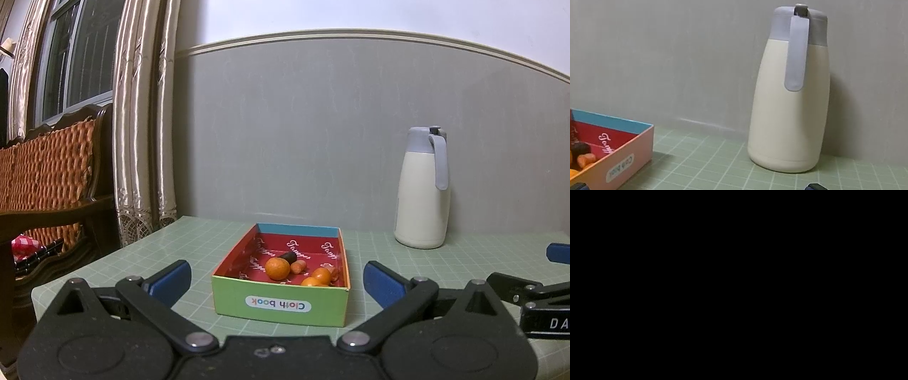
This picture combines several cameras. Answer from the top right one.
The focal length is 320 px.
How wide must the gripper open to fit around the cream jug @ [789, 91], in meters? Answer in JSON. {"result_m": 0.124}
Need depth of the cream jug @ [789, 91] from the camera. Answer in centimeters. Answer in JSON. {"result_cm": 48.0}
